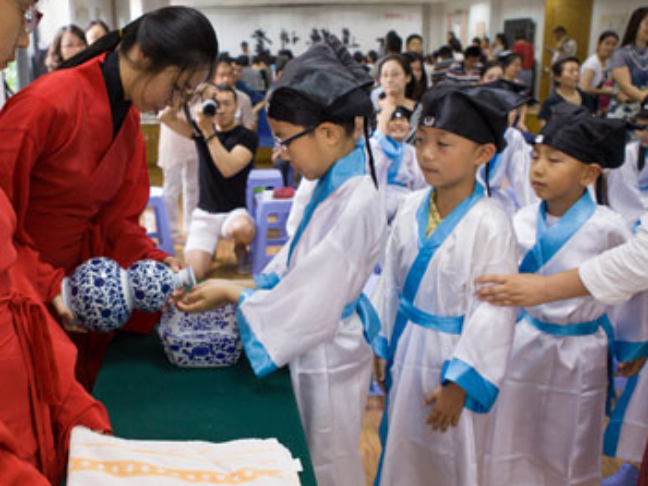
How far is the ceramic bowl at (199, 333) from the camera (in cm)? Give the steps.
Endpoints: (158, 335), (239, 335)
Physical size: about 17.9 cm
Size in pixels = 239 - 158 = 81 px
Focal length: about 580 px
Distance = focal length * physical size / size in pixels = 580 * 17.9 / 81 = 128.2 cm
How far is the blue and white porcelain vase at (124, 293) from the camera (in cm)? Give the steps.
Endpoints: (63, 278), (192, 286)
Physical size: about 26.5 cm
Size in pixels = sqrt((192 - 63)^2 + (286 - 278)^2) = 129 px
Distance = focal length * physical size / size in pixels = 580 * 26.5 / 129 = 119.1 cm
